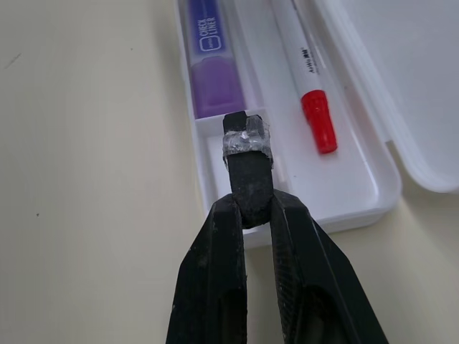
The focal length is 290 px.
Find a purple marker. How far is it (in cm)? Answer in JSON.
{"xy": [216, 84], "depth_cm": 15.2}
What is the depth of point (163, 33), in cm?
19.4
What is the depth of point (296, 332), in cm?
6.6
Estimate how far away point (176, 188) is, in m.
0.15
